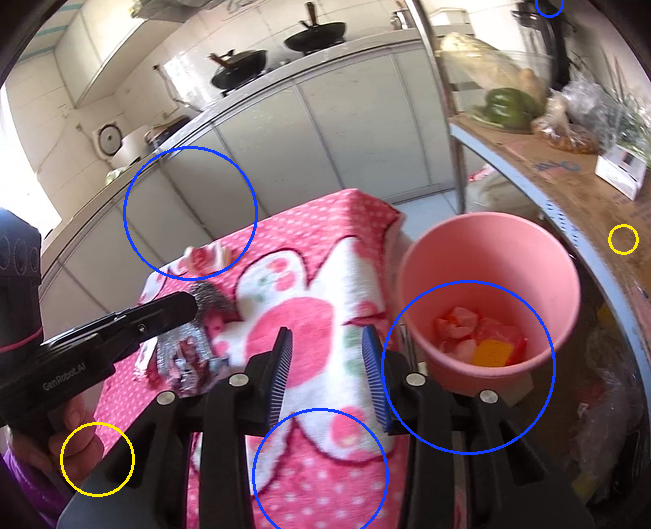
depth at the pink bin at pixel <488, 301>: 37.4 cm
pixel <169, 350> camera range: 27.1 cm
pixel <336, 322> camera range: 22.5 cm
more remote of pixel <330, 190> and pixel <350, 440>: Pixel <330, 190>
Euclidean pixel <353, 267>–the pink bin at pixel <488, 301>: 28.7 cm
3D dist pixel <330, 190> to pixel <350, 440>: 107.9 cm
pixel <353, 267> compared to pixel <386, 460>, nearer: Pixel <386, 460>
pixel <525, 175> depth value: 23.6 cm
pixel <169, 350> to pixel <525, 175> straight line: 52.7 cm
